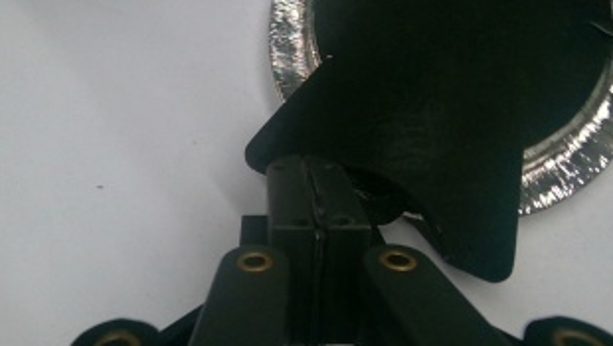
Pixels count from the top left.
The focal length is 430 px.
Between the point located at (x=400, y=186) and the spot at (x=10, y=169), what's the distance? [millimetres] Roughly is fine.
104 millimeters
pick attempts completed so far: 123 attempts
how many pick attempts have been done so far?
123 pick attempts have been completed so far.
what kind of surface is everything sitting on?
a plain, pale whitish surface
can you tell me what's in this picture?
a dark gripper is at the bottom of the view, by a flat black piece with pointed corners that overlaps a round, shiny silver crinkled rim on a pale surface.
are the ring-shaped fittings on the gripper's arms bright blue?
no, they're brass or gold coloured
